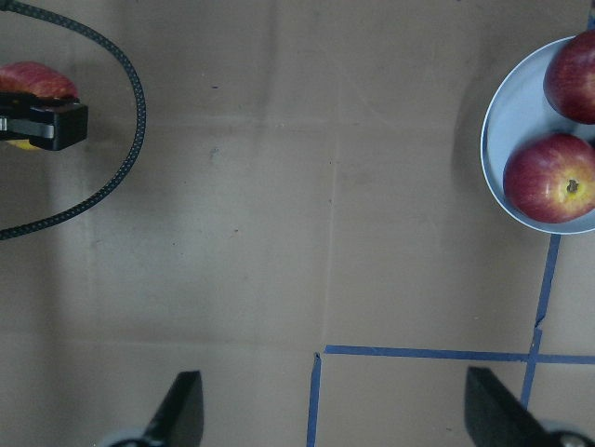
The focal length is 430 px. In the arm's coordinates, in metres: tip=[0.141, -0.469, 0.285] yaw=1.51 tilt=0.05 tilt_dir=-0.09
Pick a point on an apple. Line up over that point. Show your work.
Apple: pixel (550, 171)
Where the gripper would land: (313, 237)
Offset right in the image ≈ 0.196 m
Offset up in the image ≈ 0.066 m
Image right, in the arm's axes = (cos(yaw), sin(yaw)) = (cos(1.51), sin(1.51)) = (0.061, 0.998)
Image up, in the arm's axes = (-sin(yaw), cos(yaw)) = (-0.998, 0.061)
Move = offset right × image right + offset up × image up = 0.196 × (0.061, 0.998) + 0.066 × (-0.998, 0.061) = (-0.054, 0.200) m
New position = tip + move = (0.141, -0.469) + (-0.054, 0.200) = (0.087, -0.269) m
Distance to move = √((-0.054)² + 0.200²) = 0.207 m
Already lined up (within 0.02 m)? 0.207 ≥ 0.02, so no
